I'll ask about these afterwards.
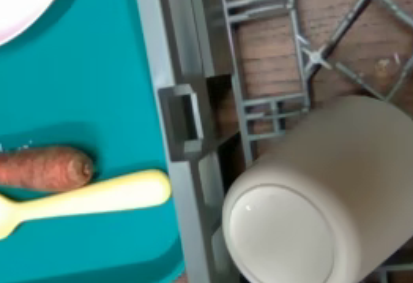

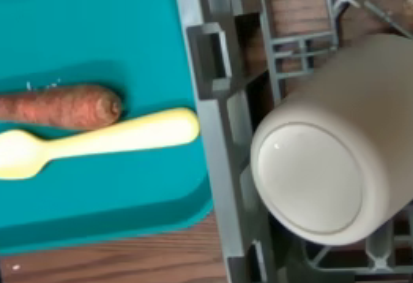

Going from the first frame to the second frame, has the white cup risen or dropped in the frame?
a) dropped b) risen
b
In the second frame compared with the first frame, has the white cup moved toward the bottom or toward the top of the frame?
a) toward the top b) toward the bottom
a
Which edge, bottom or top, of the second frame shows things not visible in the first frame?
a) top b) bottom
b
